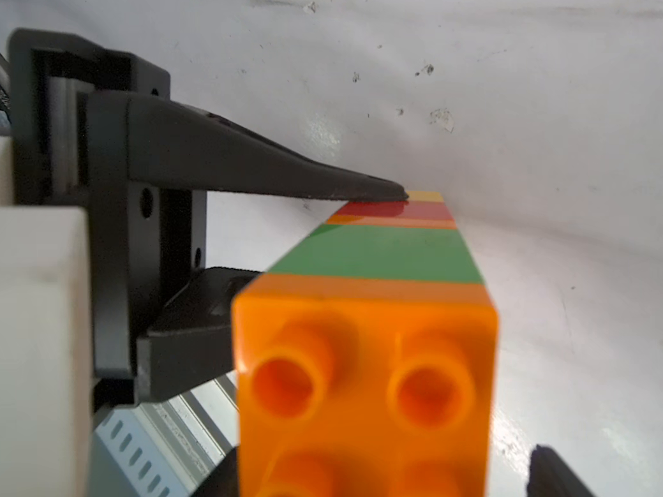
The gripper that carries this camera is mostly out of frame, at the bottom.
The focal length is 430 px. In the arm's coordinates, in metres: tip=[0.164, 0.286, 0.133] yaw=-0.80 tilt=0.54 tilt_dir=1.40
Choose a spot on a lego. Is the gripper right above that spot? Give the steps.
Lego: at (368, 450)
Spot straight below the gripper: (393, 480)
Gap right in the picture: about 0.008 m (measured in the arm's xy plane; from this camera angle, the point appears left of the landing spot)
Gap up in the picture: about 0.024 m
Picture right, in the arm's axes = (cos(yaw), sin(yaw)) = (cos(-0.80), sin(-0.80)) = (0.697, -0.717)
Picture up, in the arm's axes = (-sin(yaw), cos(yaw)) = (0.717, 0.697)
Move = gap right * picture right + gap up * picture up = 0.008 * (0.697, -0.717) + 0.024 * (0.717, 0.697) = (0.023, 0.011) m
New position = tip + move = (0.164, 0.286) + (0.023, 0.011) = (0.187, 0.297) m
Distance to move = sqrt(0.023^2 + 0.011^2) = 0.025 m
Lined up (within 0.02 m)? 0.025 >= 0.02, so no
